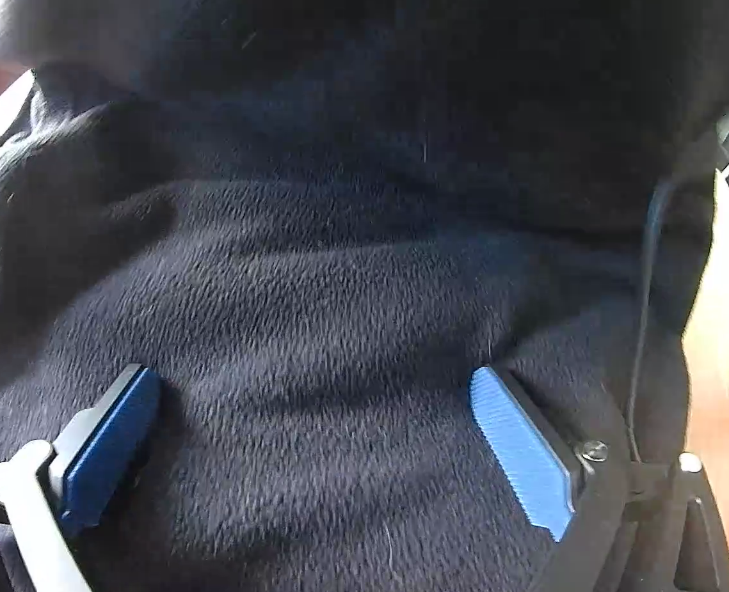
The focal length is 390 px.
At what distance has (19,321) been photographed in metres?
0.090

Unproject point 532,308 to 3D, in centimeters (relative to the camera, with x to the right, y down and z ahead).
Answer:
(5.2, 0.5, 11.3)

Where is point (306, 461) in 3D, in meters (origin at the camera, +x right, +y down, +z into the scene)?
(-0.013, 0.041, 0.090)

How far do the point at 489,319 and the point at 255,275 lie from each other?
0.222 feet

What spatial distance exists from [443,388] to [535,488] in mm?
39

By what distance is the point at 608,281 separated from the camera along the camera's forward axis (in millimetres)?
120

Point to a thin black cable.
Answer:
[648, 283]

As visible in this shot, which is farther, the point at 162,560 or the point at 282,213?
the point at 282,213

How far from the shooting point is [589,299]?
4.60 inches

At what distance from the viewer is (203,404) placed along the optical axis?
9.3cm

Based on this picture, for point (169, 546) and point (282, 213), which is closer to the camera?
point (169, 546)

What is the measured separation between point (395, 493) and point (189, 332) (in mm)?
68

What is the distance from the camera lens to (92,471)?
2.53 inches

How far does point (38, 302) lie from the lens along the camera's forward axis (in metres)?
0.093

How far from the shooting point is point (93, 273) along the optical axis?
0.334 feet

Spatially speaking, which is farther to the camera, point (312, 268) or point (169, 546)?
point (312, 268)

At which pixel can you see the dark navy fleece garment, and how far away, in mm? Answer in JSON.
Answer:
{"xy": [309, 296], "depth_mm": 105}

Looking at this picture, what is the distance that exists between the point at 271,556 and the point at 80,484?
0.046 meters

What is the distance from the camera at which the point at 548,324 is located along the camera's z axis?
0.367 ft
